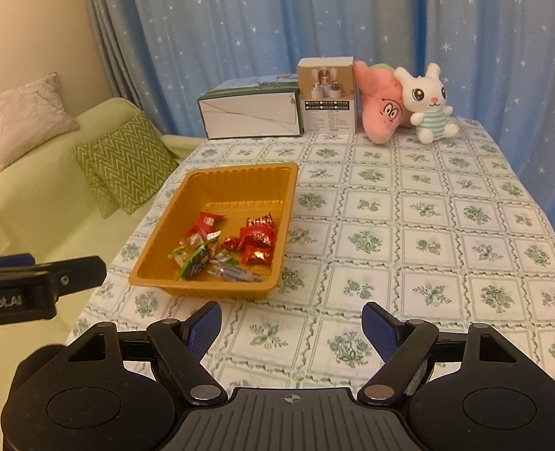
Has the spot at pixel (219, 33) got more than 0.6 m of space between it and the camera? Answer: yes
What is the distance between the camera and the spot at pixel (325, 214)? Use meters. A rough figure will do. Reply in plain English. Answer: The spot at pixel (325, 214) lies at roughly 0.50 m from the camera.
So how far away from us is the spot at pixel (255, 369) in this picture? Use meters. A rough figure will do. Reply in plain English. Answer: Relative to the camera, the spot at pixel (255, 369) sits at a depth of 0.32 m.
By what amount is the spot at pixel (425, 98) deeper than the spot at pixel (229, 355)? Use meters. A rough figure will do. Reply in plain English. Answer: Compared with the spot at pixel (229, 355), the spot at pixel (425, 98) is farther from the lens by 0.23 m.
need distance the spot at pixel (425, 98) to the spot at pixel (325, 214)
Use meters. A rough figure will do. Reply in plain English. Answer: The distance from the spot at pixel (425, 98) to the spot at pixel (325, 214) is 0.38 m.
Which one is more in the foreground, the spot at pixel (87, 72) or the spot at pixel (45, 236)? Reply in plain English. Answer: Between the spot at pixel (87, 72) and the spot at pixel (45, 236), the one that comes first in depth is the spot at pixel (45, 236).
